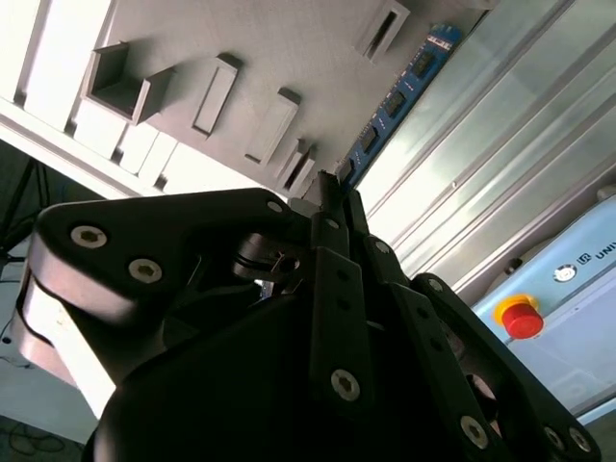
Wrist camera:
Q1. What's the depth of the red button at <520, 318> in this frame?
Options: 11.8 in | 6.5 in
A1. 11.8 in

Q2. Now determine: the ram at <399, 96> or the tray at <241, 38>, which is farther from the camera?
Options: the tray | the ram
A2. the tray

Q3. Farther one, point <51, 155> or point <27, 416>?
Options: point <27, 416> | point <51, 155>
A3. point <27, 416>

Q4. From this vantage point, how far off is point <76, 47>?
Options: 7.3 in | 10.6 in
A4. 10.6 in

